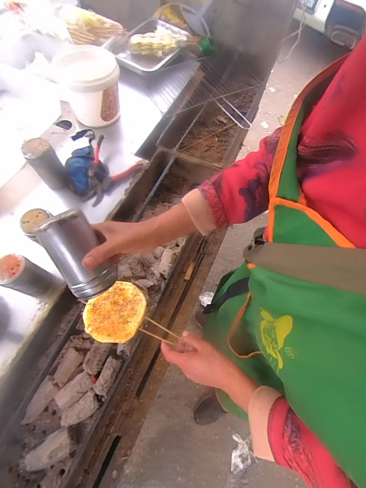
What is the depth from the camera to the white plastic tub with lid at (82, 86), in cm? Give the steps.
Opposite edges: (90, 45), (90, 128)
Real size across the view ≈ 25.2 cm
Size in the image = 128 - 45 = 83 px
Focal length ≈ 230 px
Distance = focal length · real size / size in the image = 230 · 25.2 / 83 = 69.8 cm
